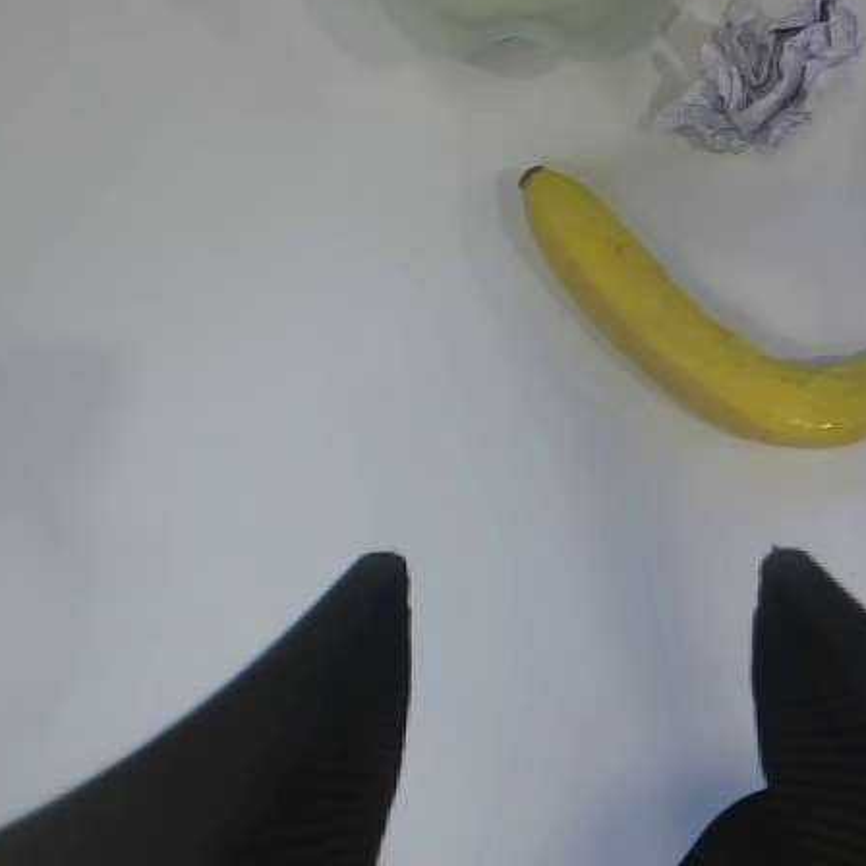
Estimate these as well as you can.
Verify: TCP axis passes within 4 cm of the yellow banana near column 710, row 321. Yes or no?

No.

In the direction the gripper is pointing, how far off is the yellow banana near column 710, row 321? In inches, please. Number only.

10.8

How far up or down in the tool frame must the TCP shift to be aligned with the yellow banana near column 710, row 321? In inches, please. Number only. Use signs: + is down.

2.0

